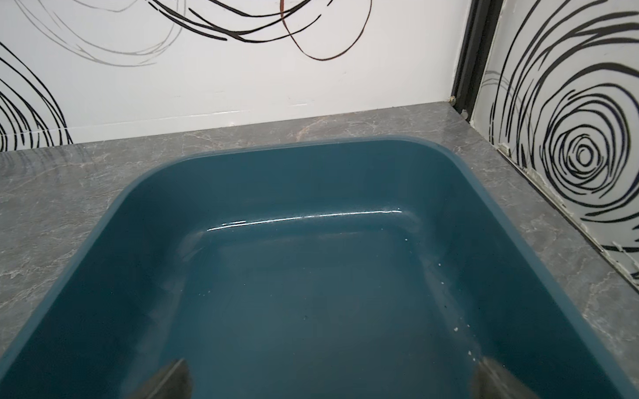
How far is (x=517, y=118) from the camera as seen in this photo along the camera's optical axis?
38.2 centimetres

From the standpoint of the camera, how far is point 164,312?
0.210 metres

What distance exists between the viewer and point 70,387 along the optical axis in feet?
0.483

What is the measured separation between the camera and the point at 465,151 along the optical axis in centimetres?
34.5

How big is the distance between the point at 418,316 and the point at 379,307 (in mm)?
27

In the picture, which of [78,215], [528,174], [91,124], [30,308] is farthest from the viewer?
[91,124]

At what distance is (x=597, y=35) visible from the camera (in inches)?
10.48

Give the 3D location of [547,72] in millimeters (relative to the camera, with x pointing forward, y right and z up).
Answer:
(326, 260, 134)

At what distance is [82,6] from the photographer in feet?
1.257

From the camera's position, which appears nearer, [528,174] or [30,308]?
[30,308]

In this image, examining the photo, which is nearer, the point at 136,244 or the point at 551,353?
the point at 551,353

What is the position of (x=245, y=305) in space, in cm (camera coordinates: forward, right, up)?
(21.3, -5.3, -7.1)

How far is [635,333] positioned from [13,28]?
684 mm

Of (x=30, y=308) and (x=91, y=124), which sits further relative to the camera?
(x=91, y=124)

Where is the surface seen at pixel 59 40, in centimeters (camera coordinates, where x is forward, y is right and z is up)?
(40.3, -33.8, 19.3)

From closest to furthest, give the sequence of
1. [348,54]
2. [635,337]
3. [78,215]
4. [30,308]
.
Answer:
1. [635,337]
2. [30,308]
3. [78,215]
4. [348,54]

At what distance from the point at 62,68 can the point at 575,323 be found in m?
0.589

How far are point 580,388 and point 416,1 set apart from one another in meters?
0.436

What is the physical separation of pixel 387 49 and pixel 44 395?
473 mm

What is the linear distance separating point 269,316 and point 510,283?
0.495 feet

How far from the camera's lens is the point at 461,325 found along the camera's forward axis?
185mm

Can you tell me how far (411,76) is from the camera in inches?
18.05

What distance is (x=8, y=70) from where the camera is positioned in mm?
418
